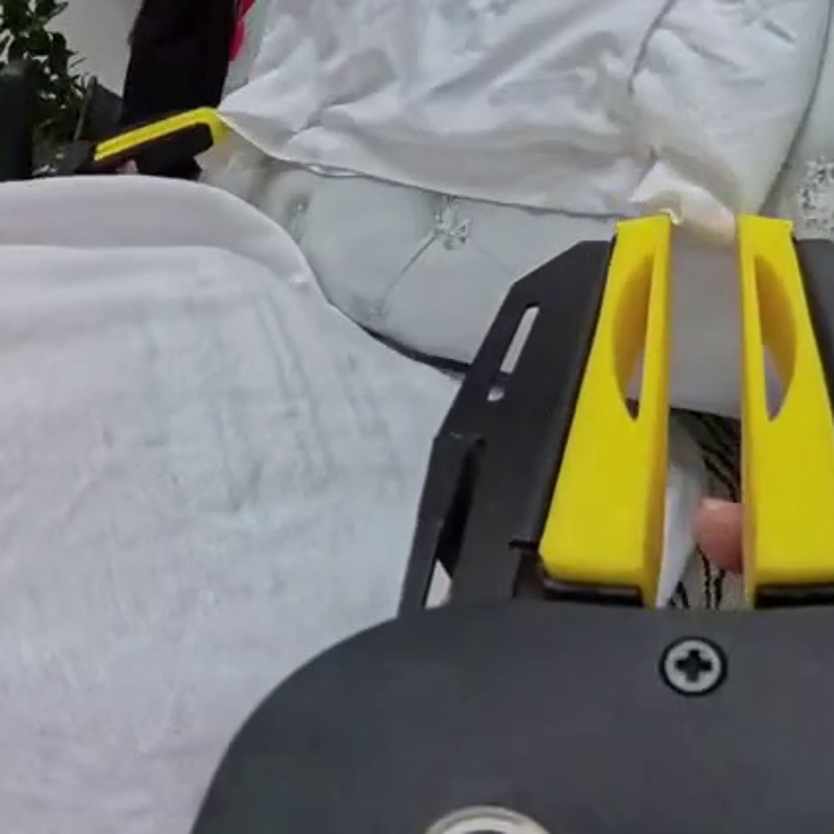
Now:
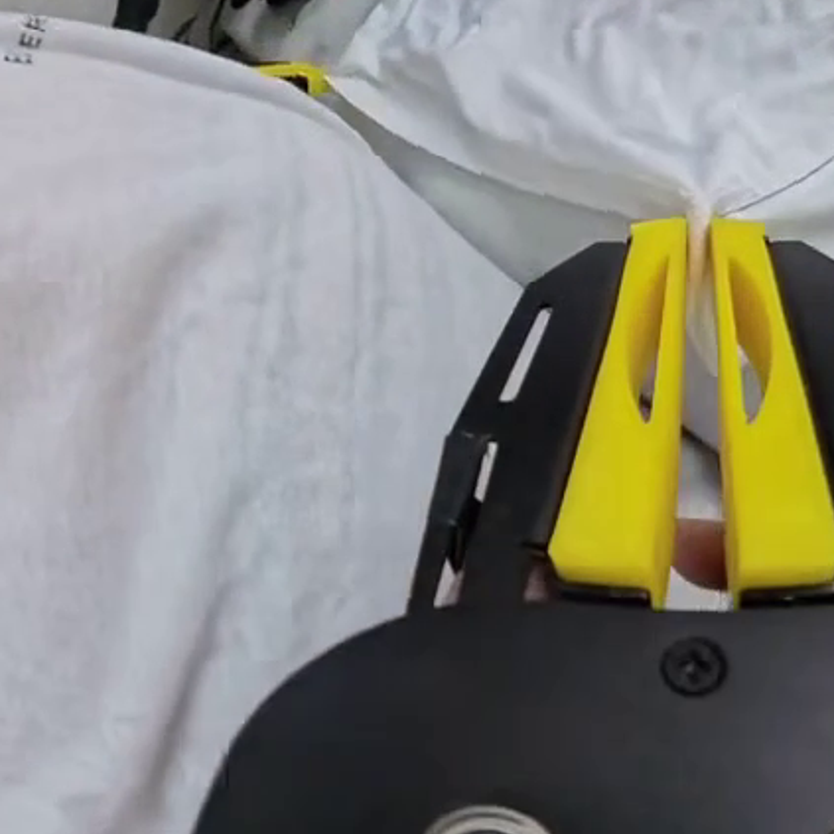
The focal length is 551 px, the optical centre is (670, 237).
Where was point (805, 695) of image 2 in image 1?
on the gripper
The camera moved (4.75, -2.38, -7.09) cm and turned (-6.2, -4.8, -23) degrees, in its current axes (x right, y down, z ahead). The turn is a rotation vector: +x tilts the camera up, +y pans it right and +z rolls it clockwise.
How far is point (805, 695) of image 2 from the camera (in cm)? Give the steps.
In image 1: it moves with the camera, so can't triangulate
Depth ≈ 4.0 cm
